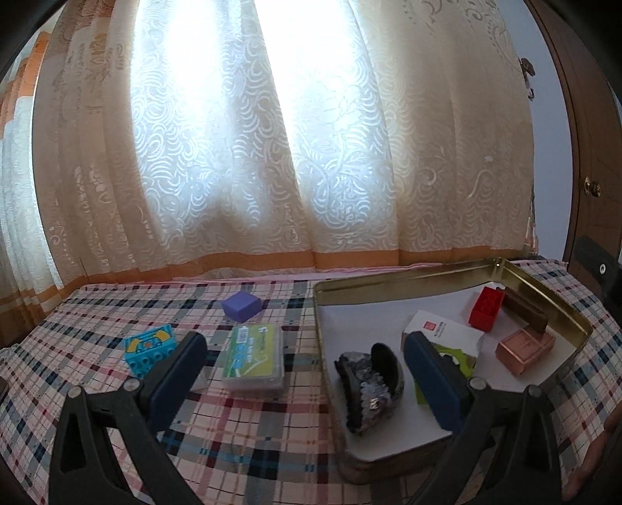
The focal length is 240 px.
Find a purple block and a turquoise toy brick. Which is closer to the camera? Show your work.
Purple block: at (243, 305), depth: about 28.9 cm
Turquoise toy brick: at (152, 346), depth: about 20.0 cm
Comparison: 20.0 < 28.9
Closer to the camera: turquoise toy brick
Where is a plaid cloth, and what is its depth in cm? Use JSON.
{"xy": [236, 449], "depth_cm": 13.3}
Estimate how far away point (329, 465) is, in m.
0.120
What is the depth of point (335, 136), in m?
0.290
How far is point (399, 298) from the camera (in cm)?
27.6
